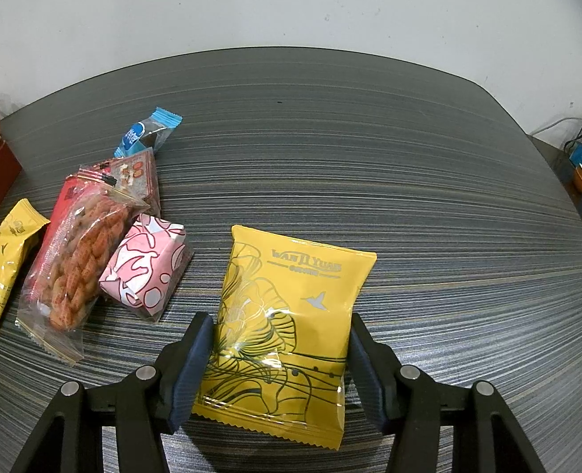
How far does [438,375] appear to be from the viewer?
0.112 m

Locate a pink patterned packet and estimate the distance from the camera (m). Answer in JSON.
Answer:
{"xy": [143, 268], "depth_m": 0.109}

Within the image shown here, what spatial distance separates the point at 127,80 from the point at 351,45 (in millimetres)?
345

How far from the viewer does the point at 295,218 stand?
0.531 ft

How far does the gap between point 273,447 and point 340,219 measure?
0.129 m

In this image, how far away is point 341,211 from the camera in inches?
6.57

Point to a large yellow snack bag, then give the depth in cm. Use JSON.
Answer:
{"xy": [290, 317], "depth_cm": 9.9}

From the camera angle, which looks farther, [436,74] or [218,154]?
[436,74]

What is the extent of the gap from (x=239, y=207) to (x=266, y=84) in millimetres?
181

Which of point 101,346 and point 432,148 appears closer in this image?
point 101,346

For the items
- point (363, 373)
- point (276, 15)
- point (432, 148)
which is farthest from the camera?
point (276, 15)

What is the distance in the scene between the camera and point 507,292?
14.0 centimetres

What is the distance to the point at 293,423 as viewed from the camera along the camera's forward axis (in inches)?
3.38

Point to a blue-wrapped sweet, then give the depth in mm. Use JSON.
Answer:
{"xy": [148, 132], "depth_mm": 169}

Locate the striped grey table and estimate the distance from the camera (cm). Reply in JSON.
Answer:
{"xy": [366, 148], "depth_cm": 20.7}

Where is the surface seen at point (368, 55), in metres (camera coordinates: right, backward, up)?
(0.127, -0.357, 0.290)

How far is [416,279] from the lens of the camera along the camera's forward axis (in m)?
0.143

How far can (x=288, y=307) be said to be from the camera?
10.1 centimetres

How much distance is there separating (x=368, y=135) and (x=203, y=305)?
18.7 centimetres

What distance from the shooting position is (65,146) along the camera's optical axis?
211mm

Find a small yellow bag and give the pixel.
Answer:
(4, 259)

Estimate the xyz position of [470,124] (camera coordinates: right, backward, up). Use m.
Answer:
(0.221, -0.262, 0.140)
